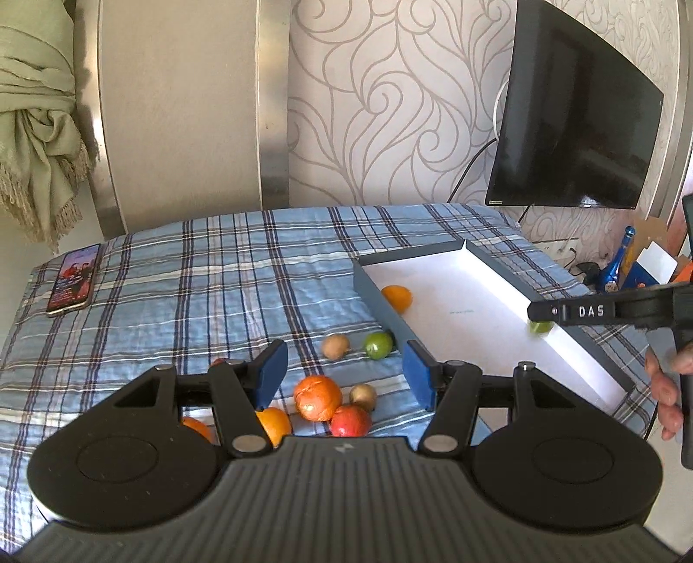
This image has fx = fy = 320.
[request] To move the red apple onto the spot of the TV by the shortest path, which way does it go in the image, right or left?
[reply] right
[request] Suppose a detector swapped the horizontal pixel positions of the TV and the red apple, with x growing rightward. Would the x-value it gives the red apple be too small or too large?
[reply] too large
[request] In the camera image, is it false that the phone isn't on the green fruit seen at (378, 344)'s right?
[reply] no
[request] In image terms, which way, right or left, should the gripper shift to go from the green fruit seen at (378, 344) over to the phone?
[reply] left
